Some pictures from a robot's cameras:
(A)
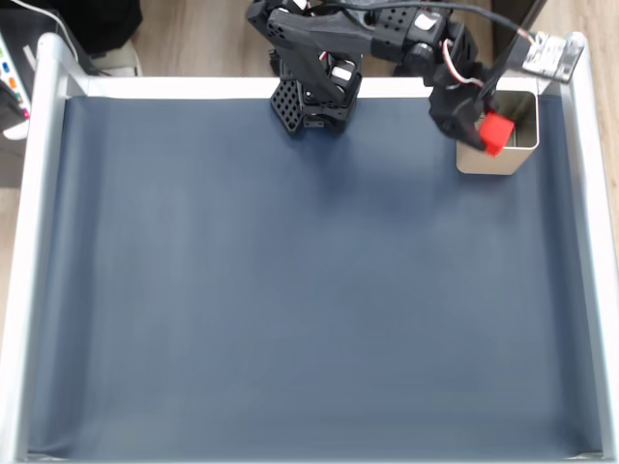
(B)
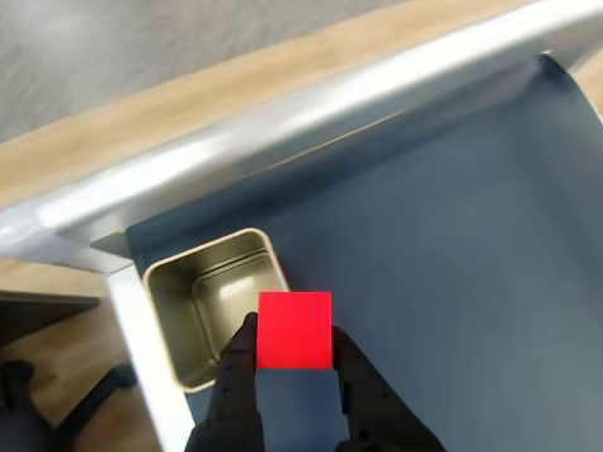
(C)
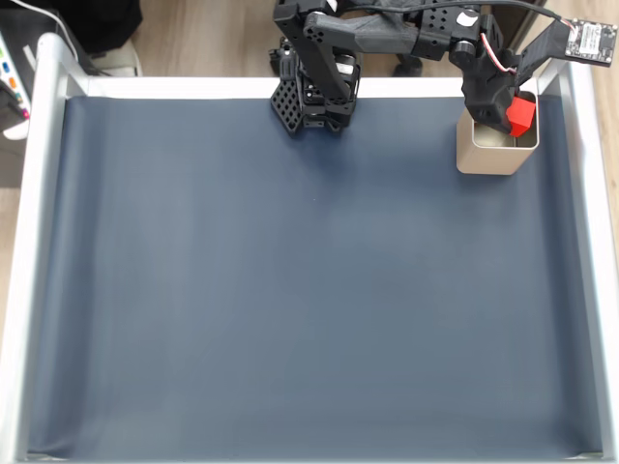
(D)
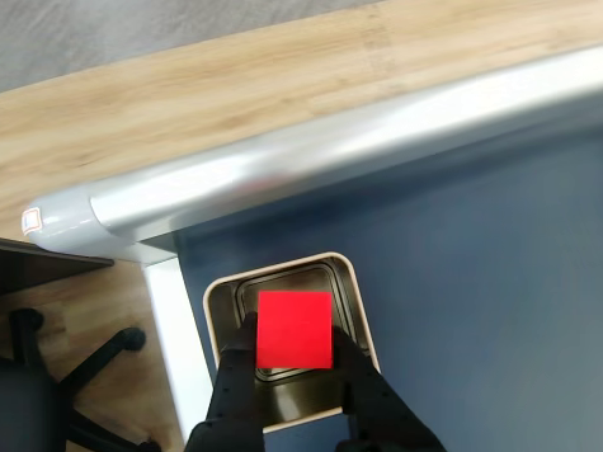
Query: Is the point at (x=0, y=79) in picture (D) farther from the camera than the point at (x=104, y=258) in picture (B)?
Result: yes
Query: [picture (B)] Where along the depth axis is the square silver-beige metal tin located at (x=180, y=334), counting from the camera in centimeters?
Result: 19.9cm
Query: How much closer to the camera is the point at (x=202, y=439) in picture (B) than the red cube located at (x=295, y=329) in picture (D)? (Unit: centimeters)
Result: 4.3cm
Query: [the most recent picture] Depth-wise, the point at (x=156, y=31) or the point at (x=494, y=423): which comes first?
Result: the point at (x=494, y=423)
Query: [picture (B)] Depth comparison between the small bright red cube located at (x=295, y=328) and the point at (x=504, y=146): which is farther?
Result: the point at (x=504, y=146)
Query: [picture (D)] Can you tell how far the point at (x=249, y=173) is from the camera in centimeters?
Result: 13.9cm
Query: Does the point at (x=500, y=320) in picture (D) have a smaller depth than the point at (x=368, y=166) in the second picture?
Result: yes
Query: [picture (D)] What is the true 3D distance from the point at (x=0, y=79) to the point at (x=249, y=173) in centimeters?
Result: 118.9cm
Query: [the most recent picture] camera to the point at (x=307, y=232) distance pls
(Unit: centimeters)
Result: 23.7cm
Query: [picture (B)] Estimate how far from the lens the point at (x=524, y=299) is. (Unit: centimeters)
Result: 25.7cm
